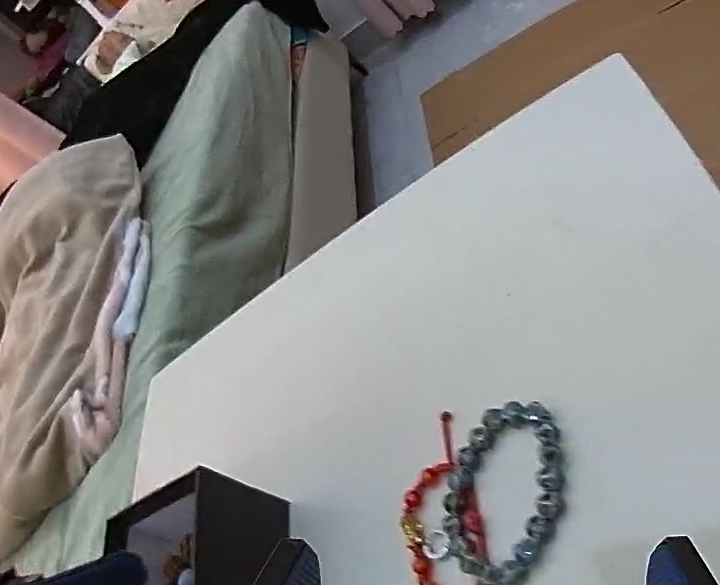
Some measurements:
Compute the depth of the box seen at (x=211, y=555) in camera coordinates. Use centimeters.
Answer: 25.7 centimeters
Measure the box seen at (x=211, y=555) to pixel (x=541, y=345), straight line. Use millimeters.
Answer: 174 millimeters
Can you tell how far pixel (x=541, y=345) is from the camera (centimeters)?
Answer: 24.6 centimeters
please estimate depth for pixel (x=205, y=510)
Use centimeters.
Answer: 26.8 centimeters
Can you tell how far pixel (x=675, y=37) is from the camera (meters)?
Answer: 0.951 meters
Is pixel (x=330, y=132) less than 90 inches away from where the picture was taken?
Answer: yep
